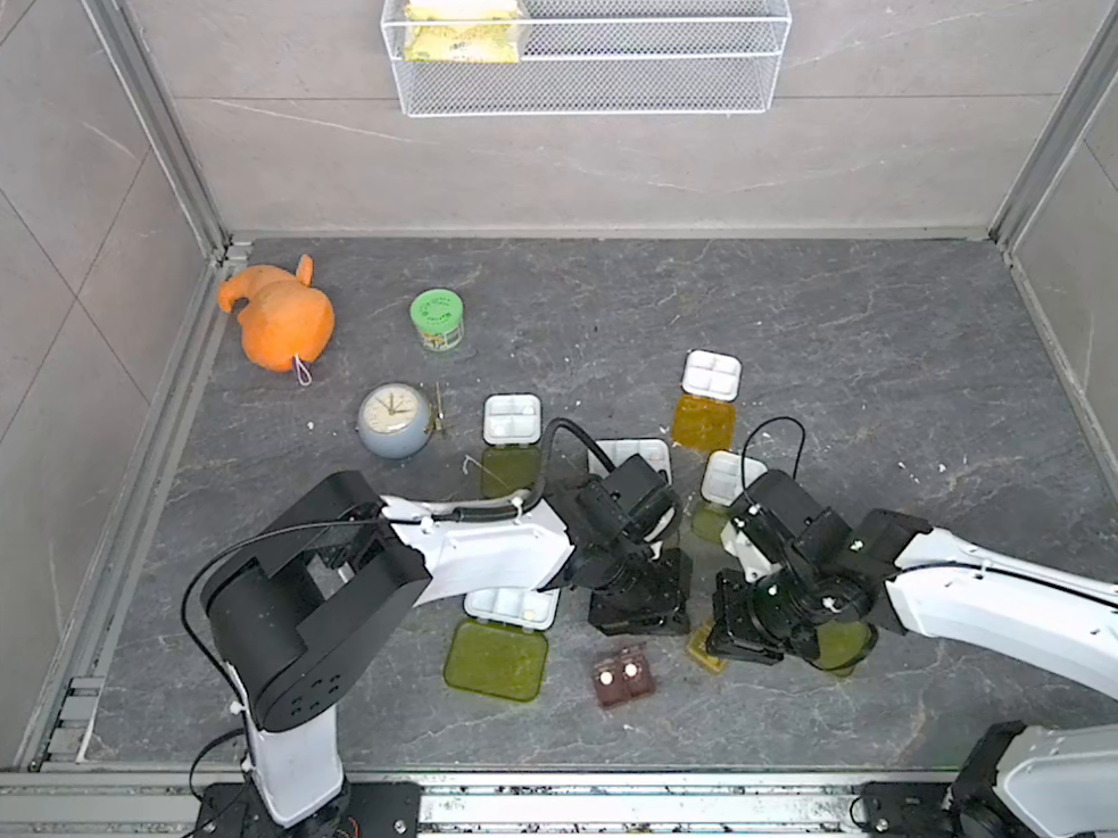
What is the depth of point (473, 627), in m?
0.864
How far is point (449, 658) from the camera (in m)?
0.845
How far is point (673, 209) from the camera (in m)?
1.236
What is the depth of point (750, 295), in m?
1.166
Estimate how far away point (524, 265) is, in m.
1.204
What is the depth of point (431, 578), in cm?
48.6
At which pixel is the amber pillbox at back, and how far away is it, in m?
(704, 415), 1.040 m
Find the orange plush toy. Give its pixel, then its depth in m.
(286, 320), 1.030 m
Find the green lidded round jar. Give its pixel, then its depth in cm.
(437, 314), 107.8 cm
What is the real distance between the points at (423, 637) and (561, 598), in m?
0.149
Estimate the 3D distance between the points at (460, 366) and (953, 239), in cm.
76.7
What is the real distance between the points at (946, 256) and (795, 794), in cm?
76.5
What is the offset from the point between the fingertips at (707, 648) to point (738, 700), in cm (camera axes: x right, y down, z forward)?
3.1, 5.2, 0.1
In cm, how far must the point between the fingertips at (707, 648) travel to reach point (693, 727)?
7.4
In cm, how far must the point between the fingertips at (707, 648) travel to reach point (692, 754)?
9.6
